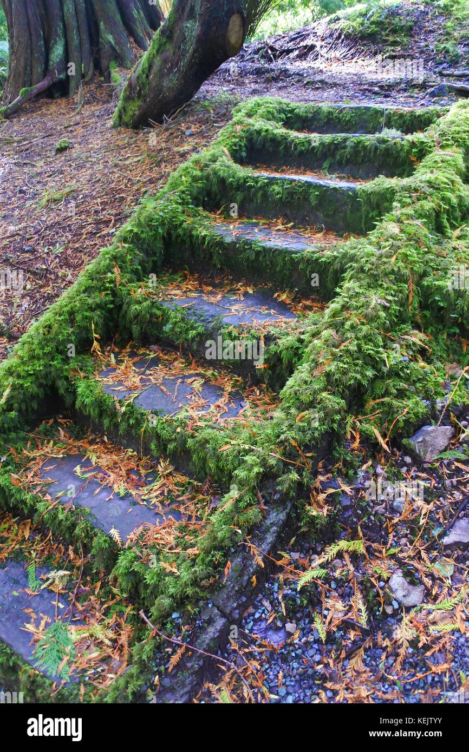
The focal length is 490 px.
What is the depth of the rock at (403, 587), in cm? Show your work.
Opposite edges: (389, 580), (422, 601)
True span ~ 20.5 cm
Span in pixels = sqrt((422 - 389)**2 + (601 - 580)**2) = 39 px
Depth = focal length * true span / span in pixels = 490 * 20.5 / 39 = 257.6 cm
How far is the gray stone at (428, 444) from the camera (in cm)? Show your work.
Opposite edges: (409, 439), (451, 439)
True span ~ 25.8 cm
Span in pixels = 451 - 409 = 42 px
Depth = focal length * true span / span in pixels = 490 * 25.8 / 42 = 301.0 cm
